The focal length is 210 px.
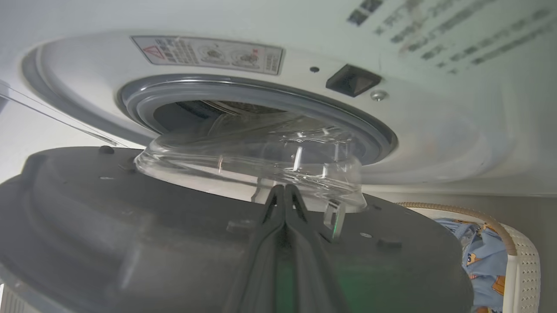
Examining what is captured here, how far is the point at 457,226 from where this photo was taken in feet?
1.305

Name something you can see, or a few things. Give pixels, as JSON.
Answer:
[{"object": "glass bowl", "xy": [244, 152]}, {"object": "door", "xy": [109, 208]}, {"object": "grey seal", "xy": [244, 89]}, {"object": "latch socket", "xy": [352, 79]}]

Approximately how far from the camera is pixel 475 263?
350 millimetres
